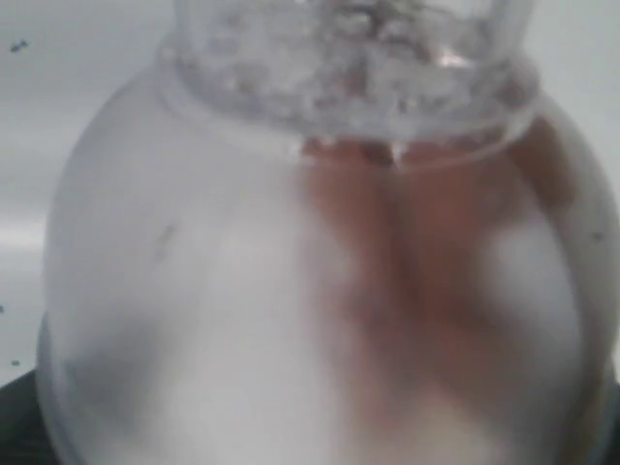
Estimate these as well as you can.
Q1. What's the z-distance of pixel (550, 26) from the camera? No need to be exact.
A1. Roughly 26 centimetres.

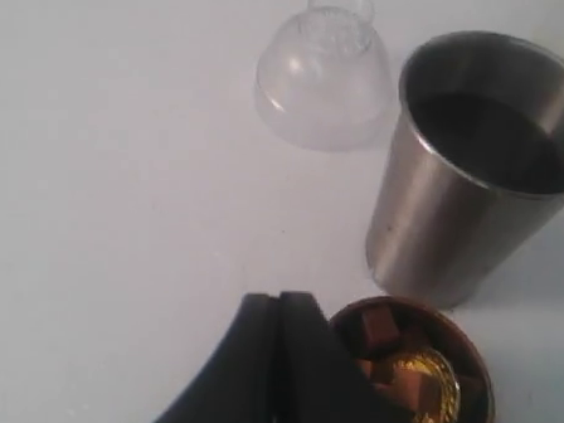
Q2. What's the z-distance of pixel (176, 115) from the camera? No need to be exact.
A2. Roughly 39 centimetres.

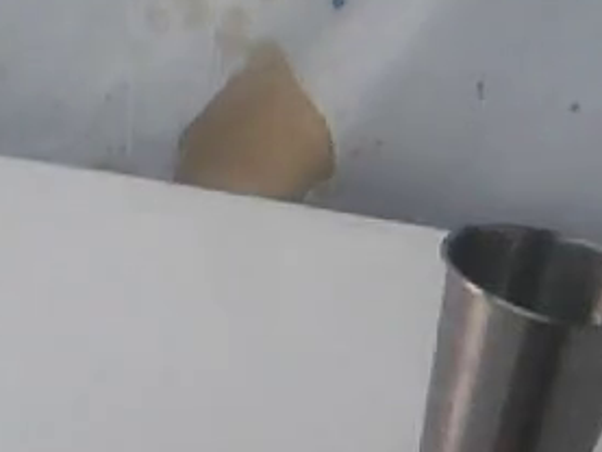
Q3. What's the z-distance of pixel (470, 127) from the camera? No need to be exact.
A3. Roughly 78 centimetres.

